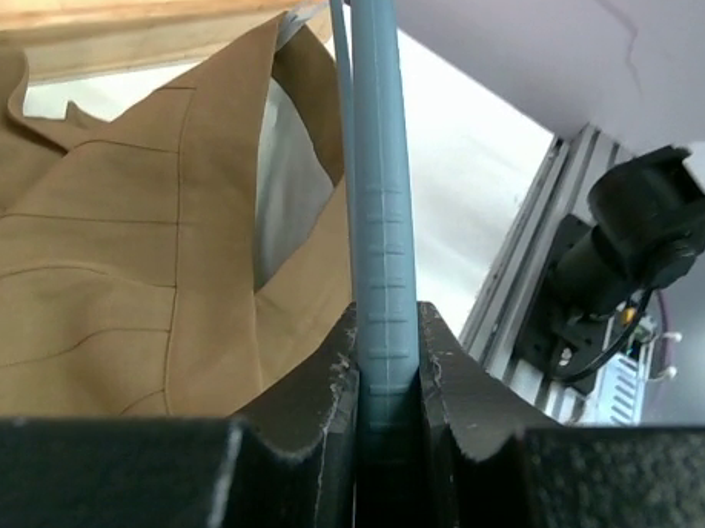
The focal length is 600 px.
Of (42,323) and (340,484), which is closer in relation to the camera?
(340,484)

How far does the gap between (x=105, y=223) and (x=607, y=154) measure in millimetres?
584

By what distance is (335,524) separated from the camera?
73 mm

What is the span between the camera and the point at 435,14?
73.5cm

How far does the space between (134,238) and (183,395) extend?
4.00 inches

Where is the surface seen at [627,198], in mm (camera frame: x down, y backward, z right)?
(-48, -417, 196)

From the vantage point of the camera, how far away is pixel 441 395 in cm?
9.1

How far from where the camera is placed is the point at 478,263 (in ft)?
1.673

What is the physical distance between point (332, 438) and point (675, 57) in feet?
2.359

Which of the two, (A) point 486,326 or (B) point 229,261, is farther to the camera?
(A) point 486,326

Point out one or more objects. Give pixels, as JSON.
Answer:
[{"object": "hanger", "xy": [378, 154]}]

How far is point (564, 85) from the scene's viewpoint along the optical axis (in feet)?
2.343

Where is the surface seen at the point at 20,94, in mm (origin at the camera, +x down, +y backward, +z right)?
(-112, -402, -217)

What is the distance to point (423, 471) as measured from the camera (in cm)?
9.4

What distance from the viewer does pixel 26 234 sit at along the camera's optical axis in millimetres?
326

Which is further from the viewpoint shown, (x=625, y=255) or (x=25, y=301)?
(x=625, y=255)

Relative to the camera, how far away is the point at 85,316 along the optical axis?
301 mm
